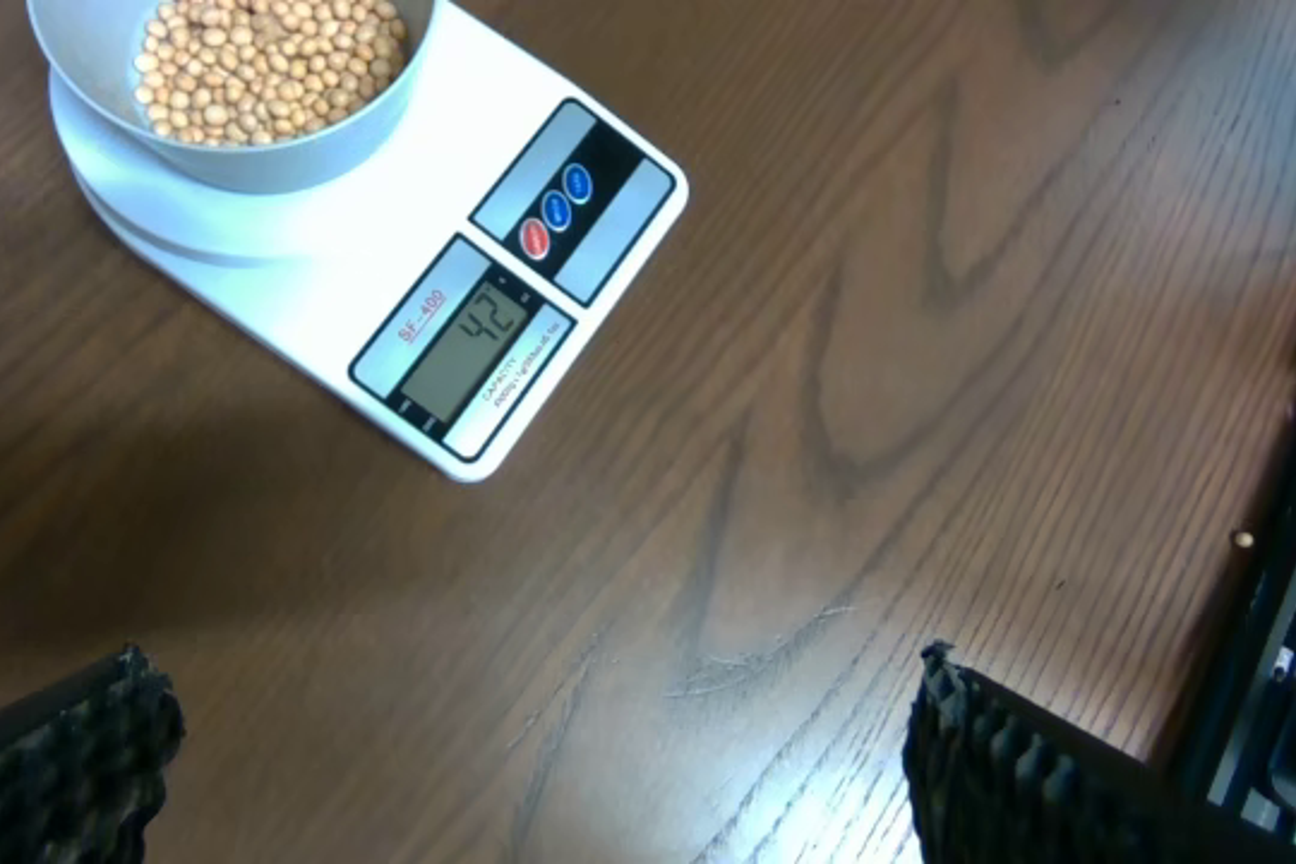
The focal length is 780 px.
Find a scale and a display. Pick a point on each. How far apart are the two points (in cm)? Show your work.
Scale: at (428, 277), depth ≈ 28.0 cm
Display: at (486, 325), depth ≈ 28.2 cm
Difference in the image plane ≈ 2.7 cm
Depth difference = 28.2 − 28.0 = 0.2 cm
Straight-line distance = √(difference in the image plane² + depth difference²) = √(2.7² + 0.2²) = 2.7 cm
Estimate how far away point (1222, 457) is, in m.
0.33
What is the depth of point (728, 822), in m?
0.27
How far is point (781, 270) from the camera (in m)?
0.32
